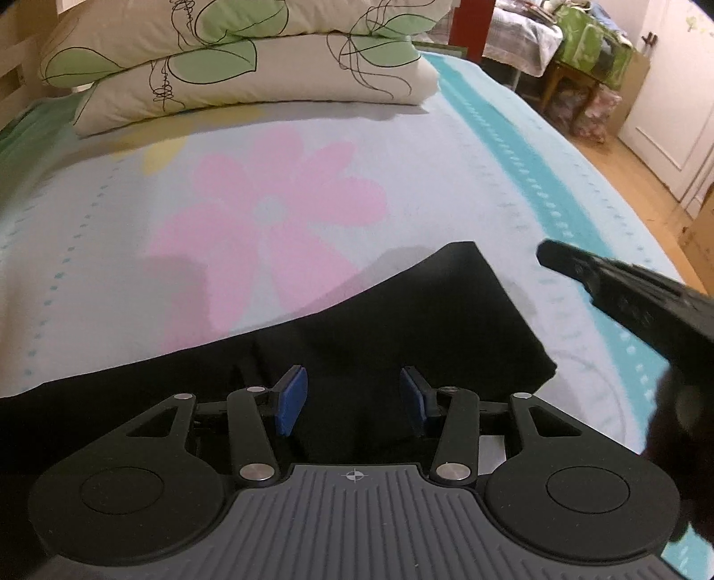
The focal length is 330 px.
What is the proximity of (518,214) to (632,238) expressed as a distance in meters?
0.211

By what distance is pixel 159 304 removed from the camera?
0.222 metres

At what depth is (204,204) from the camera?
29.1cm

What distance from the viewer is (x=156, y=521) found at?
0.127 ft

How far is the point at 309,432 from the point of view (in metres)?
0.179

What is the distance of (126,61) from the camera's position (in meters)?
0.311

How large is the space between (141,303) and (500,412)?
249 millimetres

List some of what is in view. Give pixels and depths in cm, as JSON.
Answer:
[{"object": "bed", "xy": [446, 179], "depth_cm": 34.7}, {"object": "black pants", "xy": [402, 321], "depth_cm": 23.2}]

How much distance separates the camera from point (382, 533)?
0.043 metres

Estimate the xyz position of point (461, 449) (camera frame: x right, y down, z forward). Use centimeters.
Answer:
(2.4, 3.6, 6.5)

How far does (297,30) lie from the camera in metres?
0.357

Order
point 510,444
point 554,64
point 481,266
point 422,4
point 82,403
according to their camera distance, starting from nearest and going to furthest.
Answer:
point 510,444, point 82,403, point 481,266, point 422,4, point 554,64

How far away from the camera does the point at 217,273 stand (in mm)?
244

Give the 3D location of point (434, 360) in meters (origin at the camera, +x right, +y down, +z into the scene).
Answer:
(0.055, 0.050, 0.216)

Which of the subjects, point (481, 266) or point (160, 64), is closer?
point (481, 266)

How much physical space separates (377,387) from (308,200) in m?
0.185

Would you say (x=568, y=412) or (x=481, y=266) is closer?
(x=568, y=412)

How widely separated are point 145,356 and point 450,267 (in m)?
0.244
